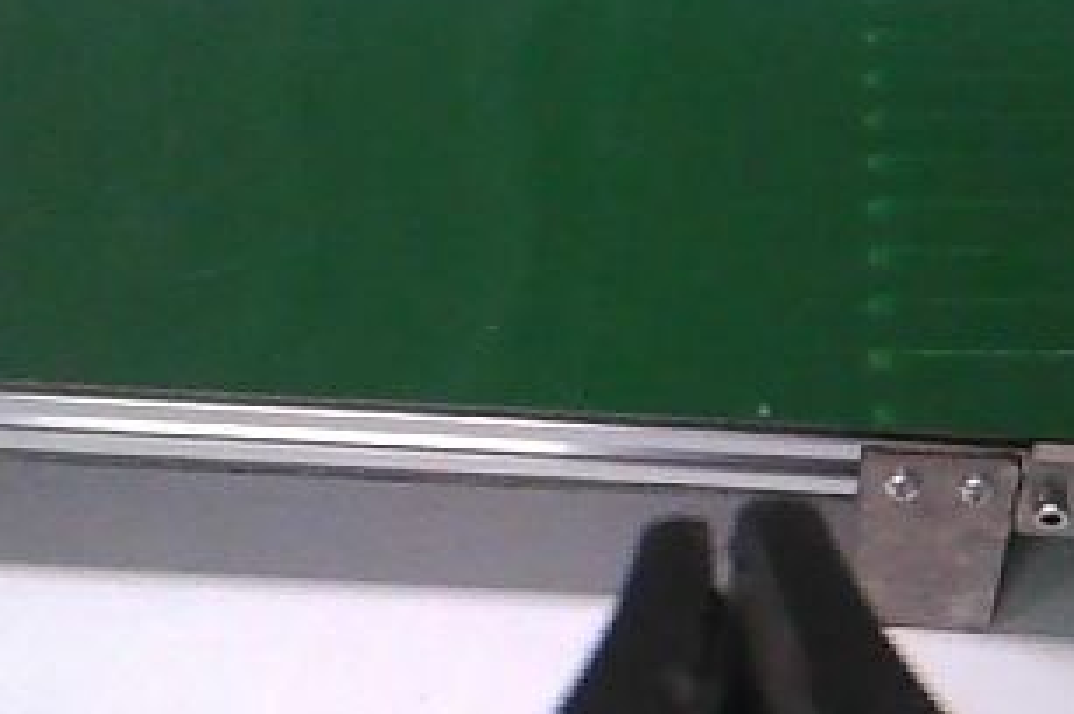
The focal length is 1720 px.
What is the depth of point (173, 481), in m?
0.430
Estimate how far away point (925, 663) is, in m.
0.399
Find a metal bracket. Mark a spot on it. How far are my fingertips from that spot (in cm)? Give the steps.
Where the fingertips would meet: at (760, 645), depth ≈ 11.7 cm
Metal bracket: at (932, 530), depth ≈ 37.5 cm
Forward = object depth − fingertip depth = 37.5 − 11.7 = 25.8 cm
Right of the fingertips ≈ 4.4 cm
Down from the fingertips ≈ 4.6 cm
Distance = √(forward² + right² + down²) = √(25.8² + 4.4² + 4.6²) = 26.6 cm
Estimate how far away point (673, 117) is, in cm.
41.9
